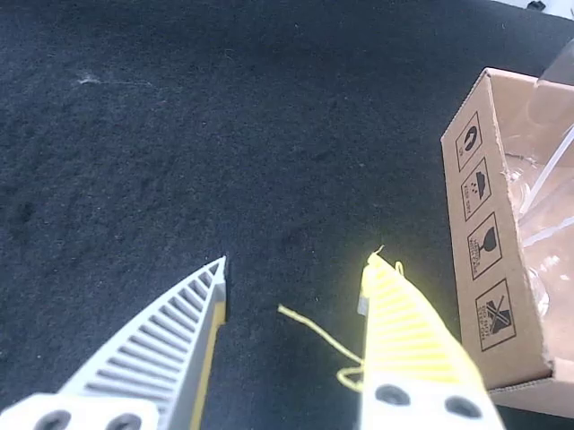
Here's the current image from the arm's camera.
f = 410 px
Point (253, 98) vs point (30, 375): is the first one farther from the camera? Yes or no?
Yes

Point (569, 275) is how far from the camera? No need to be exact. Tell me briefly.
Depth: 20 centimeters.

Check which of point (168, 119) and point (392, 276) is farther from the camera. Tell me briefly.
Probably point (168, 119).

